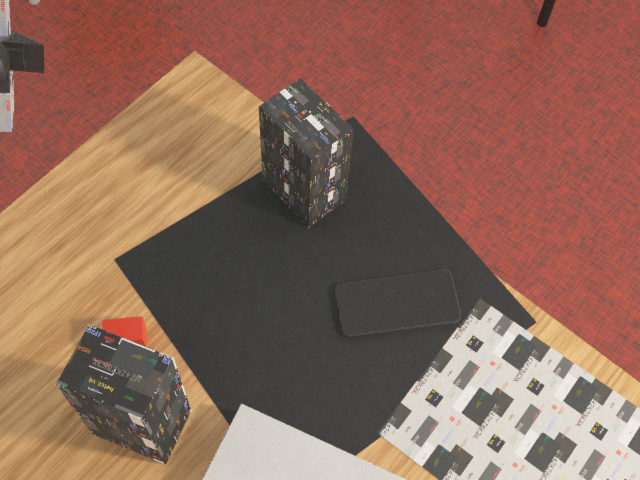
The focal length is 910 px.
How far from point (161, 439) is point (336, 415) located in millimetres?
204

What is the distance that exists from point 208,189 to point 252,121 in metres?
0.12

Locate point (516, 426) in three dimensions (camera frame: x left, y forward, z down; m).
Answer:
(-0.222, 1.031, 0.211)

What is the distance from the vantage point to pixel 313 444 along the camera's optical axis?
3.212ft

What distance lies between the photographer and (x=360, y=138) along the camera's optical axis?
1.20m

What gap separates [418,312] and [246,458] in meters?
0.27

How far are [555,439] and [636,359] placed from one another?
1077 millimetres

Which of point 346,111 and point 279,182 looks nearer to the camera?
point 279,182

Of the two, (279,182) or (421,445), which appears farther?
(279,182)

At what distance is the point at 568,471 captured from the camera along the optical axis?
3.313ft

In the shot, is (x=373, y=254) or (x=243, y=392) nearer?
(x=243, y=392)

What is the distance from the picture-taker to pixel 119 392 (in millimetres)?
854

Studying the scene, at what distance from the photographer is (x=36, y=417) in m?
1.02

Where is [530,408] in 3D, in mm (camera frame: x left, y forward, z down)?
(-241, 1041, 193)

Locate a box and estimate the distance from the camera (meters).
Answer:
(126, 393), 0.854 meters

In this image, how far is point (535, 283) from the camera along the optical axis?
2.09 metres

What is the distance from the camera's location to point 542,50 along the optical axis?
94.35 inches

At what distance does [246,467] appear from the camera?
3.168ft
